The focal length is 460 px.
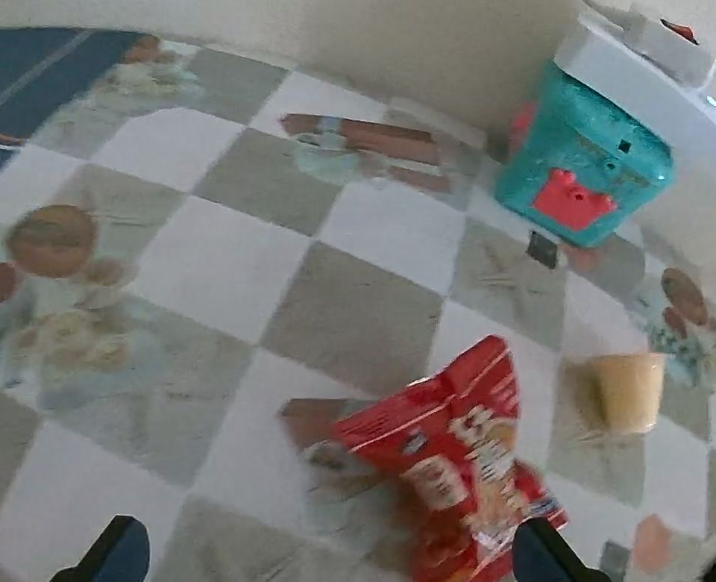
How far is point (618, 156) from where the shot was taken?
0.641ft

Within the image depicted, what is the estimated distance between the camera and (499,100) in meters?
0.279

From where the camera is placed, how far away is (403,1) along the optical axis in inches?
9.74

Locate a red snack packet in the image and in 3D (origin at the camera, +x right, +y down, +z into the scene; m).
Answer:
(461, 478), at (0.032, 0.055, 0.126)

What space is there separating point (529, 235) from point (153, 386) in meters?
0.214

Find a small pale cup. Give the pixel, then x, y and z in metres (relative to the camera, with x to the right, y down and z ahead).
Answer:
(625, 392), at (0.125, 0.040, 0.184)

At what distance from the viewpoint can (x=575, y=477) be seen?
18.0cm

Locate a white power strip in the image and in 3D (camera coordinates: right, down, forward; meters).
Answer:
(666, 98), at (0.149, -0.104, 0.174)

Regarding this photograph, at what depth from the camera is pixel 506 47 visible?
250 mm

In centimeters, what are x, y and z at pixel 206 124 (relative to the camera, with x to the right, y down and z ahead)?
(-8.3, -9.9, 24.2)

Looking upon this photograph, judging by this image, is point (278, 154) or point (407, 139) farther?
point (407, 139)

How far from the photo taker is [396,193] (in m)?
0.243

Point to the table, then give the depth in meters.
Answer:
[256, 344], 0.178 meters

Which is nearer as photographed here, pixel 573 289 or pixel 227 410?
pixel 227 410

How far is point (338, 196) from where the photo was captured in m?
0.232

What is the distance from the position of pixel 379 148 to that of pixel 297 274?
0.106 meters

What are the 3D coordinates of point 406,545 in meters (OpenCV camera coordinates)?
(0.019, 0.092, 0.149)

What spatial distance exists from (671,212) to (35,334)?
39.9 centimetres

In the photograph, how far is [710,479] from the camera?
0.662 ft

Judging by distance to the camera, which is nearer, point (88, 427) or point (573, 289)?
point (88, 427)

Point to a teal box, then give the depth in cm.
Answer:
(584, 172), 21.5 cm

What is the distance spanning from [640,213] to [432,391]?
0.856ft
